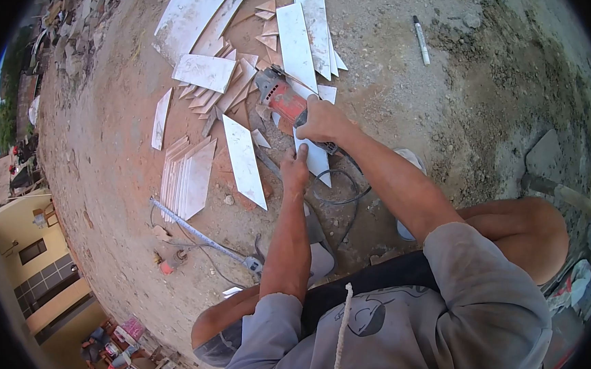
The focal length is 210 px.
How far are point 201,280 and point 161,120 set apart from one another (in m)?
0.710

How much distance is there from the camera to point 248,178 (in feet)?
1.820

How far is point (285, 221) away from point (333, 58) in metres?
0.396

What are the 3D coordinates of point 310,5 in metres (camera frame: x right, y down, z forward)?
(0.036, -0.462, 0.394)

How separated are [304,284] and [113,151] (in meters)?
1.206

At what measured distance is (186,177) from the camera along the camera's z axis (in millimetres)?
622

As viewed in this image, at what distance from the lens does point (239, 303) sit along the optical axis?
0.375 m

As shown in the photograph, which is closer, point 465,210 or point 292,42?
point 465,210

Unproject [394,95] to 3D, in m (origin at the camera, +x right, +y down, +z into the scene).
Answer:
(0.243, -0.221, 0.447)

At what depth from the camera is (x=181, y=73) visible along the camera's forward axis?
538mm

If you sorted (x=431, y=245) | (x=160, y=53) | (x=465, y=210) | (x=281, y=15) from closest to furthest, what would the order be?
1. (x=431, y=245)
2. (x=465, y=210)
3. (x=281, y=15)
4. (x=160, y=53)

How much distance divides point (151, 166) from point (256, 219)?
545mm

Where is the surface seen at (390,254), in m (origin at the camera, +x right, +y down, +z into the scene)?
(0.271, 0.202, 0.535)

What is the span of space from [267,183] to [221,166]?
0.145 m

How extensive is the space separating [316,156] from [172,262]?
0.779 m

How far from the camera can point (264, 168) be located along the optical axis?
0.594 m

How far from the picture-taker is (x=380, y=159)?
12.08 inches

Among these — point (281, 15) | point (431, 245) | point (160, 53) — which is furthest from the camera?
point (160, 53)

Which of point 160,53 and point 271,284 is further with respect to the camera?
point 160,53

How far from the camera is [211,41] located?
0.513 metres

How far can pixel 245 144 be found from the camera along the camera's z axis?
53.9cm

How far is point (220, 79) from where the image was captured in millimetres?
469

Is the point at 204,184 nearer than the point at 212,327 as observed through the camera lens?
No
